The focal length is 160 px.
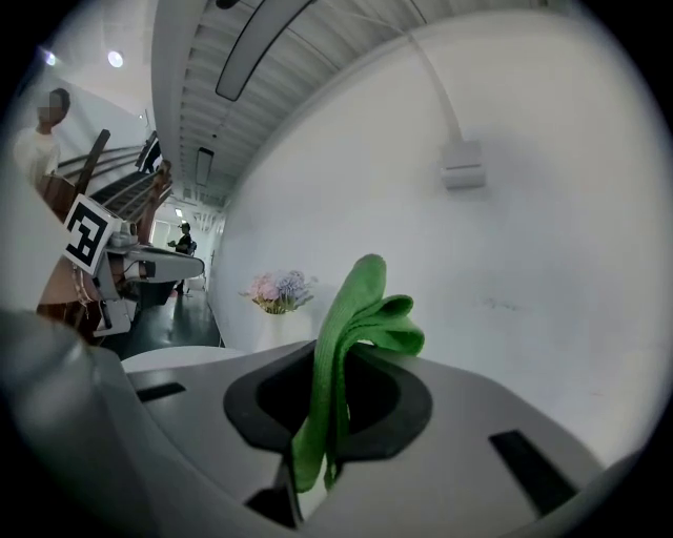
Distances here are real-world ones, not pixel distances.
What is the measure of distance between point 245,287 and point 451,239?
119.4 cm

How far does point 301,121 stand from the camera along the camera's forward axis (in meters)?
0.897

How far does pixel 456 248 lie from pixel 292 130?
1.321 m

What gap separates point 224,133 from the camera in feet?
4.652

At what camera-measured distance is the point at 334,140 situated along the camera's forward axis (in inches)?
22.59

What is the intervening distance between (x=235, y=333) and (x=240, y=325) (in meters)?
0.208

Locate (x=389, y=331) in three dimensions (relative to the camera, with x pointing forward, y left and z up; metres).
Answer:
(0.108, -0.042, -0.050)

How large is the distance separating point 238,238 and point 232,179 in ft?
6.339

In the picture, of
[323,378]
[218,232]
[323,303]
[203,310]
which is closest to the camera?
[323,378]

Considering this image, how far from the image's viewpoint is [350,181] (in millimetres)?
477

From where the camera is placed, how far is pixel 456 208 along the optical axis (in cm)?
26.3

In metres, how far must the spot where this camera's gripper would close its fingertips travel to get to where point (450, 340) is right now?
0.277

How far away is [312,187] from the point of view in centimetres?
62.4

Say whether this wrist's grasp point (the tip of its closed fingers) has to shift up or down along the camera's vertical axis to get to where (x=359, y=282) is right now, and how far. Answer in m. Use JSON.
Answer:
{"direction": "up", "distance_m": 0.041}

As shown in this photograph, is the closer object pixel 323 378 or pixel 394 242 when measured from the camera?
pixel 323 378

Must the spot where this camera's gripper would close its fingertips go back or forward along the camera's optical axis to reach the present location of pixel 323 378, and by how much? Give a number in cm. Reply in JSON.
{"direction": "back", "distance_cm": 2.8}

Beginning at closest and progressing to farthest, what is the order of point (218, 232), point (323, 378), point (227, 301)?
point (323, 378) < point (227, 301) < point (218, 232)

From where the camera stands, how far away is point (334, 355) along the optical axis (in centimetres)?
8.8

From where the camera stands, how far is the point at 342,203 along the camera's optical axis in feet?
1.610

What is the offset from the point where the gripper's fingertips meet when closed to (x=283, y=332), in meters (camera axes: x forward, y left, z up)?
(0.293, 0.129, -0.133)

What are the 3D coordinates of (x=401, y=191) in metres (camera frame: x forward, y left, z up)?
(0.354, -0.167, 0.180)

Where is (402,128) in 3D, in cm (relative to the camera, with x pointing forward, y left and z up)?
(36.1, -20.3, 40.1)

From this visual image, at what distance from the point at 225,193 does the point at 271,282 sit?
3.831 m

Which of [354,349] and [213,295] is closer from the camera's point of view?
[354,349]

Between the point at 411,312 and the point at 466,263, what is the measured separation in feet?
0.476

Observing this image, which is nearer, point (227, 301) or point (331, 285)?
point (331, 285)

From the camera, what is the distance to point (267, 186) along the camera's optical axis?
1054 millimetres
